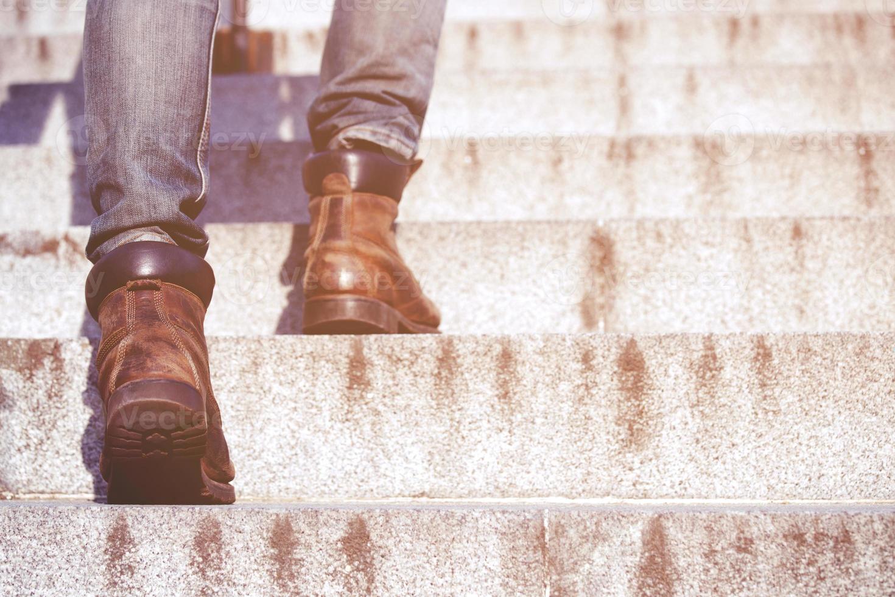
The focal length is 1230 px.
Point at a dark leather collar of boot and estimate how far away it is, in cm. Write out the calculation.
Position in the image: (148, 268)
Edge pixels: (87, 276), (210, 266)
Apparent size = √((210 - 87)² + (276 - 266)²) = 123 px
Real size ≈ 10.7 cm
Distance from the camera = focal length × real size / apparent size = 1230 × 10.7 / 123 = 107.0 cm
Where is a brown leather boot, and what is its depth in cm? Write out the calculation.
Position in the image: (156, 377)
Edge pixels: (140, 242), (173, 503)
Apparent size = √((173 - 140)² + (503 - 242)²) = 263 px
Real size ≈ 22.3 cm
Distance from the camera = focal length × real size / apparent size = 1230 × 22.3 / 263 = 104.3 cm
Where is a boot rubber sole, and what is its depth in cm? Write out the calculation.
Position in the image: (355, 318)
Edge pixels: (305, 312), (438, 330)
Apparent size = √((438 - 305)² + (330 - 312)²) = 134 px
Real size ≈ 13.8 cm
Distance from the camera = focal length × real size / apparent size = 1230 × 13.8 / 134 = 126.7 cm
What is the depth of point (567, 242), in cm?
148.4
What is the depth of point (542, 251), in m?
1.481
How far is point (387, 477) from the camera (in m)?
1.186
